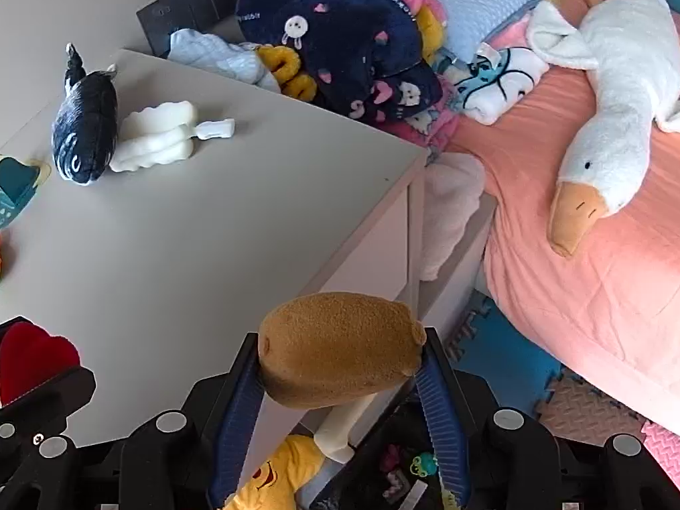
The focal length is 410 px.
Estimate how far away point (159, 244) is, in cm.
27.1
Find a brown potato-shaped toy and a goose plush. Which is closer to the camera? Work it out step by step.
Brown potato-shaped toy: pixel (327, 347), depth ≈ 9.7 cm
Goose plush: pixel (629, 47), depth ≈ 59.7 cm
Compare the depths: 9.7 < 59.7
Closer to the camera: brown potato-shaped toy
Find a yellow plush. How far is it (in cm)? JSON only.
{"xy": [264, 502], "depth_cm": 72.4}
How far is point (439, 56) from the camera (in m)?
0.659
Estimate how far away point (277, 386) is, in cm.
10.0
